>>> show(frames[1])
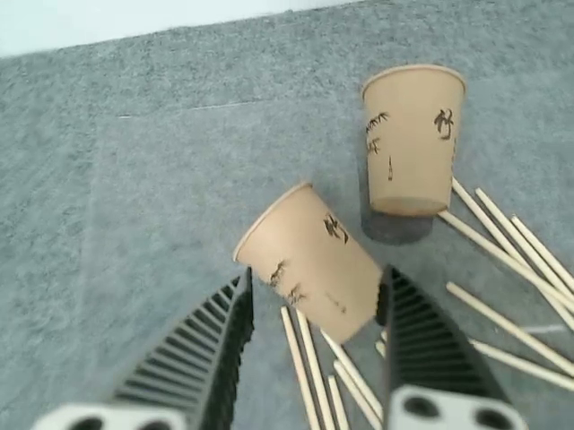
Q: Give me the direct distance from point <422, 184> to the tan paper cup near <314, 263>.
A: 3.6 in.
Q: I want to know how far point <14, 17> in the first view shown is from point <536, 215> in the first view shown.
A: 18.6 in.
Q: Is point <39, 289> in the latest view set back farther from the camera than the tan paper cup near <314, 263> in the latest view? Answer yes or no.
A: Yes.
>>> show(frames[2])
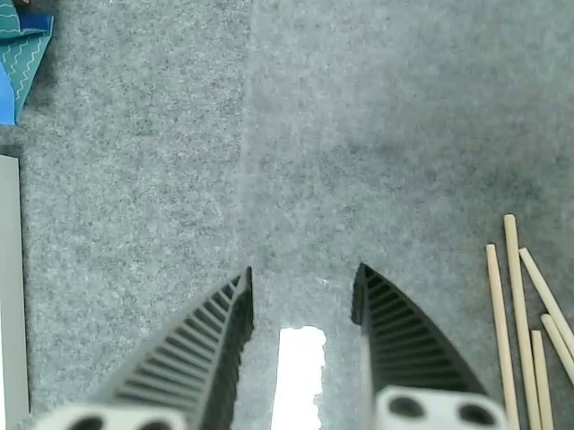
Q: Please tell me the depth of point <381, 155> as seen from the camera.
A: 10.0 in.
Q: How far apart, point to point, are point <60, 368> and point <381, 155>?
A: 10.5 in.
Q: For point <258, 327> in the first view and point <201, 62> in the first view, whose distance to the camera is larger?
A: Point <201, 62> in the first view.
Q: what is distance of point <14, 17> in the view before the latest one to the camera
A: 14.4 in.
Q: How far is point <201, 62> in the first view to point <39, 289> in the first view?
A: 9.4 in.
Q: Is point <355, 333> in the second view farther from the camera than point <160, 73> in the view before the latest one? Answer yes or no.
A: No.
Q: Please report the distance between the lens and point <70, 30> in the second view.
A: 11.4 in.
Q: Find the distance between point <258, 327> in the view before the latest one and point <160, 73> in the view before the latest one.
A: 9.8 in.
